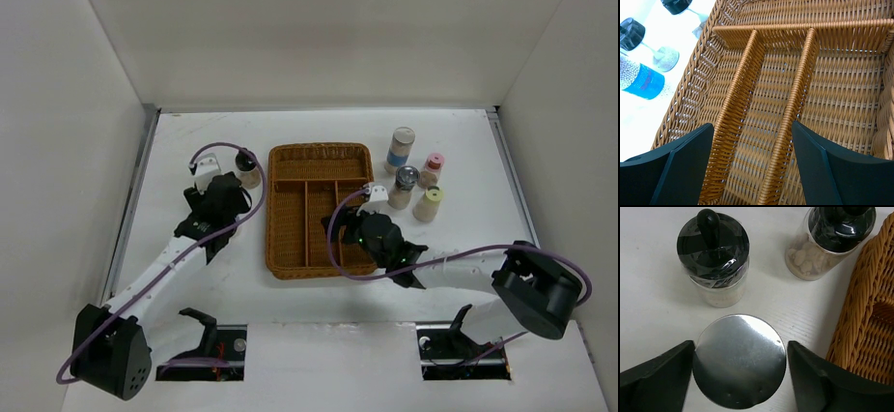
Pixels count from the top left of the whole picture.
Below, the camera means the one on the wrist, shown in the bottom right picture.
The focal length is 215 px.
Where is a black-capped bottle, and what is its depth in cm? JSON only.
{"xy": [714, 248], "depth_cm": 17.5}
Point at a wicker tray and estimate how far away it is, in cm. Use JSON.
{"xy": [882, 318], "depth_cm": 27.4}
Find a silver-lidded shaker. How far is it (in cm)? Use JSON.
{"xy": [739, 363], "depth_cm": 12.8}
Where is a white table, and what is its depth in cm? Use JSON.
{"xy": [624, 297], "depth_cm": 27.9}
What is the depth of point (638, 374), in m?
0.09
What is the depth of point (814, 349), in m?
0.28
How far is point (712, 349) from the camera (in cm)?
13.0
